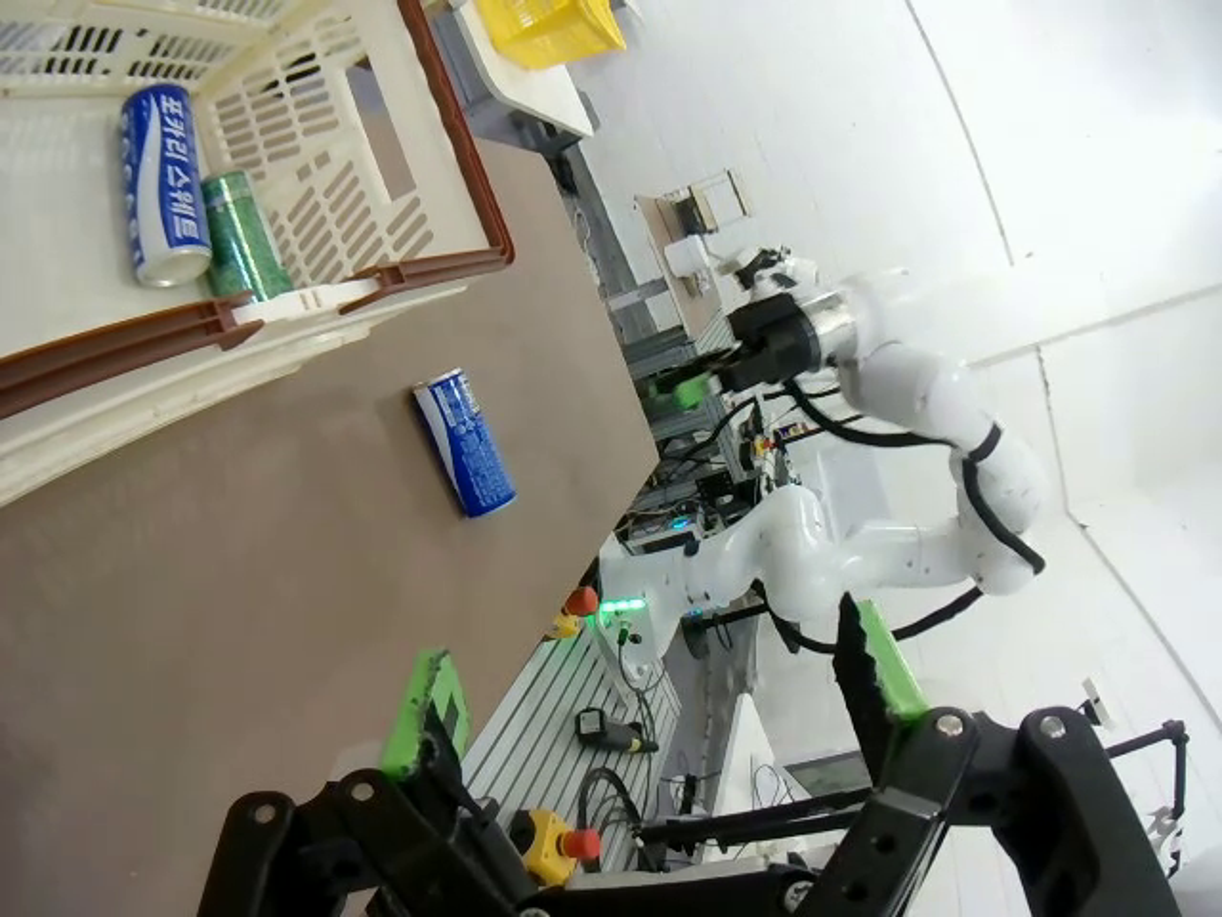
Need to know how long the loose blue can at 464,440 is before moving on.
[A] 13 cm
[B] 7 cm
[A]
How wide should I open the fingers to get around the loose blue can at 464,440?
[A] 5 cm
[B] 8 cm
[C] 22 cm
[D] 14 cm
[A]
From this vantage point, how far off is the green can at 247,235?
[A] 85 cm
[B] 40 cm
[B]
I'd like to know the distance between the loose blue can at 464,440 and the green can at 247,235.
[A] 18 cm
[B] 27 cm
[B]
